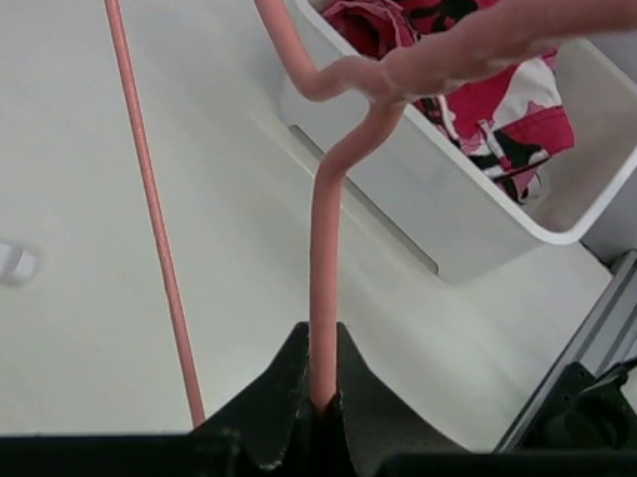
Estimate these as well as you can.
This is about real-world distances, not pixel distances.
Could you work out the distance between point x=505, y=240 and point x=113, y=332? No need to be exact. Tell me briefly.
357 millimeters or so.

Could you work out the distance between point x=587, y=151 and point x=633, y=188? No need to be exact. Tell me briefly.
101 millimeters or so.

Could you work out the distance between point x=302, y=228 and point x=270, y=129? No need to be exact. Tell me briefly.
128 millimeters or so.

